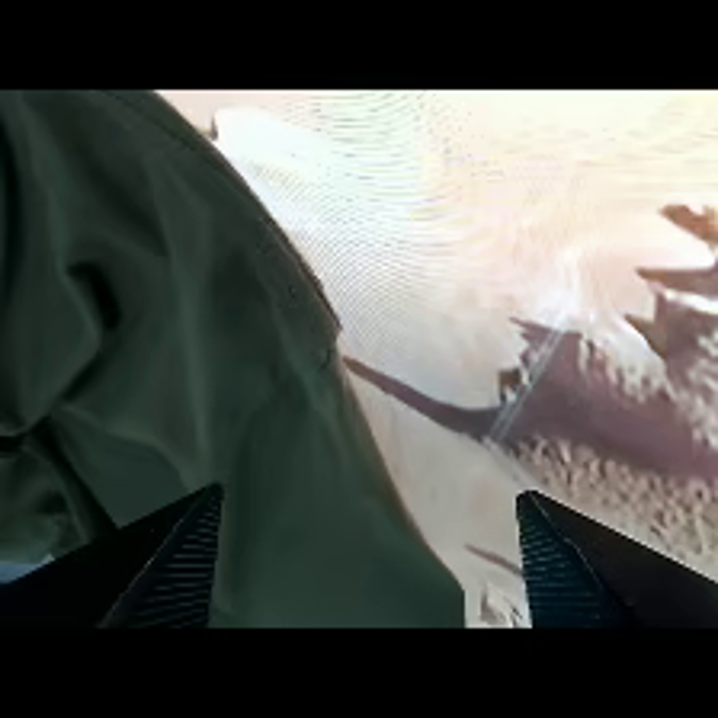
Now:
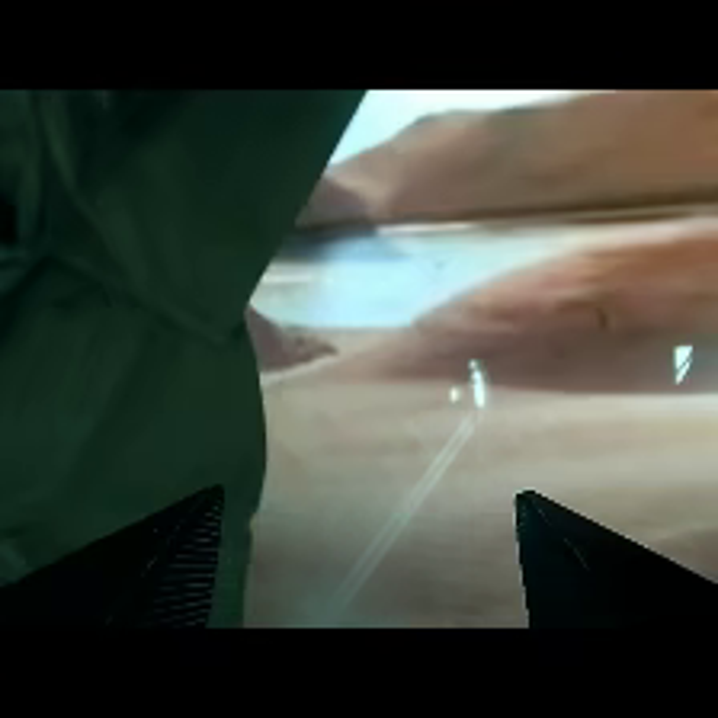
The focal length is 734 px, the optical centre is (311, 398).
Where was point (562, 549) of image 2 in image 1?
on the gripper
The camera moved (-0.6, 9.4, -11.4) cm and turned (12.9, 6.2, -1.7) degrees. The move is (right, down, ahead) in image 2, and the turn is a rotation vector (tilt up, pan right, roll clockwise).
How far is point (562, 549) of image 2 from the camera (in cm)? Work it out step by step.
Same point in image 1: it moves with the camera, so can't triangulate
Estimated depth ≈ 13.7 cm
